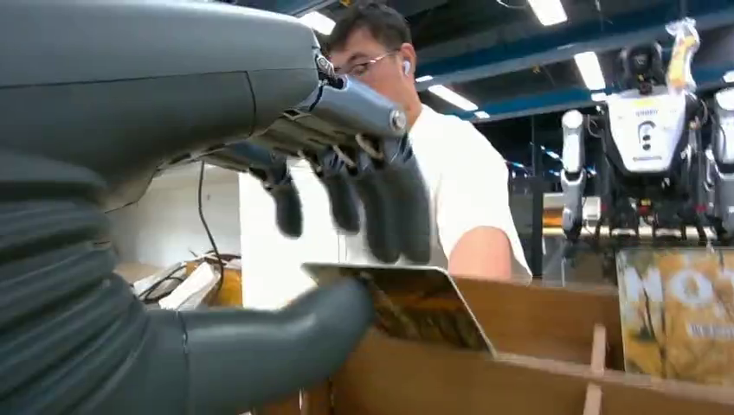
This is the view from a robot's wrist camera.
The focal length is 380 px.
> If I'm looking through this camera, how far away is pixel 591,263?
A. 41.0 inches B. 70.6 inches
B. 70.6 inches
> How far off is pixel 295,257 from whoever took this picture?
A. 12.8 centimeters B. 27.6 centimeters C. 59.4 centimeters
C. 59.4 centimeters
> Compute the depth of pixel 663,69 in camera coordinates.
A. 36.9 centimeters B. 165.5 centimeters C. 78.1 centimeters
B. 165.5 centimeters
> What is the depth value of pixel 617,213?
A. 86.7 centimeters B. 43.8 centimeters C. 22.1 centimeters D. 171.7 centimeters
D. 171.7 centimeters
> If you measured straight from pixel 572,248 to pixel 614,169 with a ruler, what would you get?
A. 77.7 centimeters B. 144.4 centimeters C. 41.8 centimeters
C. 41.8 centimeters
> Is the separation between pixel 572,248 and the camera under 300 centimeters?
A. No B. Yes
B. Yes
